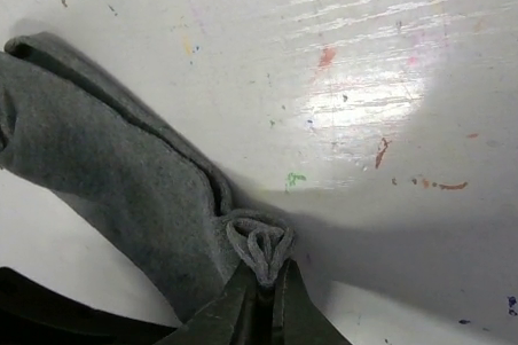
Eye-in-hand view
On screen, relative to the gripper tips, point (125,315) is lower.
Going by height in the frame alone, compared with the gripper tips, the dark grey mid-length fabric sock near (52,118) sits higher.
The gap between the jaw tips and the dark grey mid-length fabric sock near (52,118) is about 9 cm.
